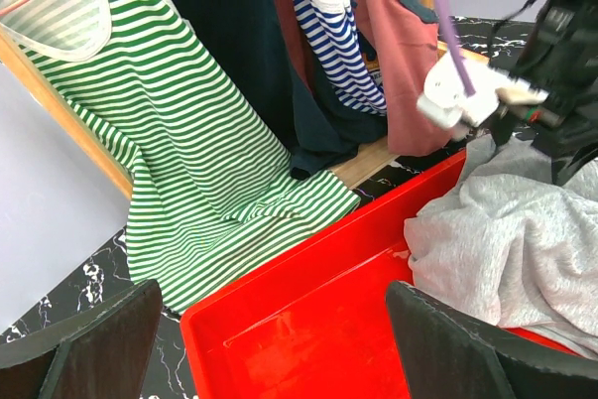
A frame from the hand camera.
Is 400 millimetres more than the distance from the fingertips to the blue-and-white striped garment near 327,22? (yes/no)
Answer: yes
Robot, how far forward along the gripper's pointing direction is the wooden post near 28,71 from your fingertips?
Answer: 315 millimetres
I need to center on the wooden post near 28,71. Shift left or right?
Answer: left
